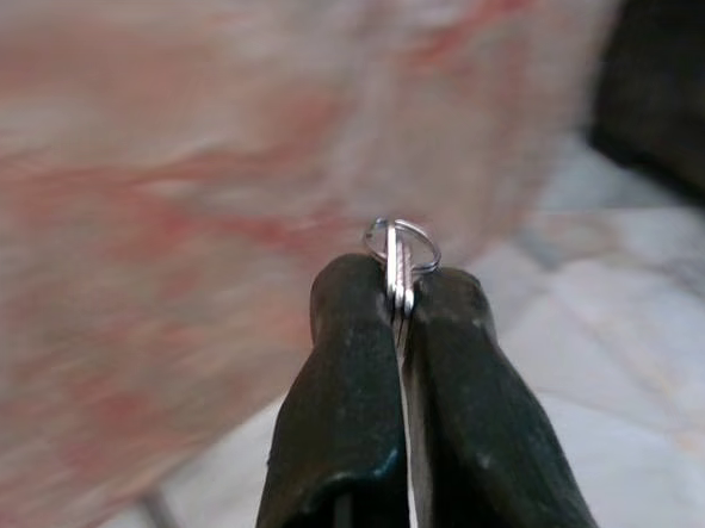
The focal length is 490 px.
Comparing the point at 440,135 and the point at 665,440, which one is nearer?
the point at 440,135

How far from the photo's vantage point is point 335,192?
0.414 meters

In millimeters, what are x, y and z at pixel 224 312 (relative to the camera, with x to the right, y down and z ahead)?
(-110, 42, 415)

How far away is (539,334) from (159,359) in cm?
70.3

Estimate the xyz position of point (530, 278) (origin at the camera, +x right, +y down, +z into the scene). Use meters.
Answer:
(0.353, 0.029, 0.954)

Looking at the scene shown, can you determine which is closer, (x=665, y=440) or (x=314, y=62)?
(x=314, y=62)

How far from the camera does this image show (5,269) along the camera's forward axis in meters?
0.263

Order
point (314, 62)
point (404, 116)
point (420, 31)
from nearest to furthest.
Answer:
point (314, 62), point (420, 31), point (404, 116)

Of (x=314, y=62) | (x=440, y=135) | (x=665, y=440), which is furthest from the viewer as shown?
(x=665, y=440)

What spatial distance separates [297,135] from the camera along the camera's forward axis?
0.343 m

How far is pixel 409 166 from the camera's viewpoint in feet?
1.521

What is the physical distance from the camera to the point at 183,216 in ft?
1.052

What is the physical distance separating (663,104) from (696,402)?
1.930 ft

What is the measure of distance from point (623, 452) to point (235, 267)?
74.5cm

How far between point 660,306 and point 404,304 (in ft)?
3.407

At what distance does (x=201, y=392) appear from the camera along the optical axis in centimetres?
46.8

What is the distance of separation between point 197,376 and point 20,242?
8.78 inches

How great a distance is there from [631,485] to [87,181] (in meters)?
0.879

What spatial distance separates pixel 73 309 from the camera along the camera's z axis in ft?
1.012

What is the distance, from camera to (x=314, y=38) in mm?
302

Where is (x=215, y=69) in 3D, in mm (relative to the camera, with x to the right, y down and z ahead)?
(-77, -108, 271)

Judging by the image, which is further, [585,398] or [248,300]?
[585,398]

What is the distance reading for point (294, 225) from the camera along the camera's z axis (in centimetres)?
40.3
